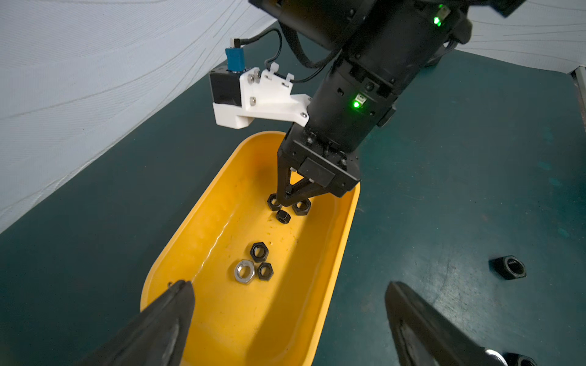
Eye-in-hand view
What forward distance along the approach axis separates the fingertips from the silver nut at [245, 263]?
Around 11 cm to go.
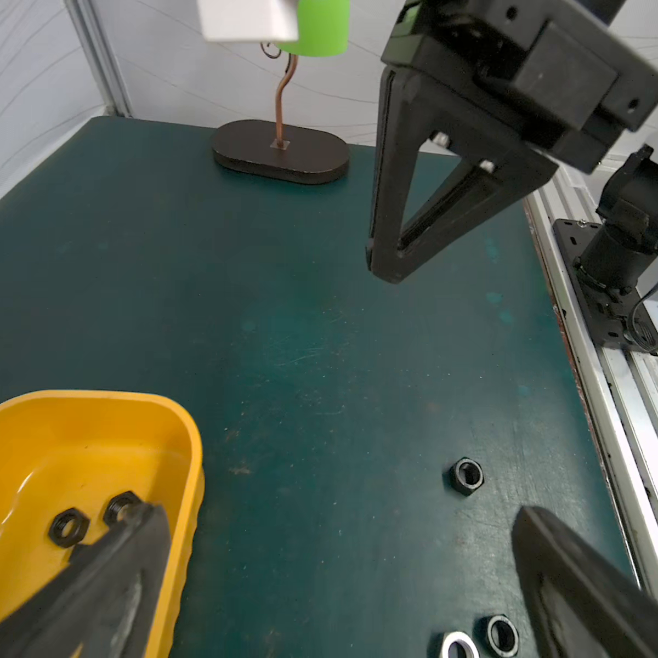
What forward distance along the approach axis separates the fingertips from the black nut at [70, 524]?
Around 11 cm to go.
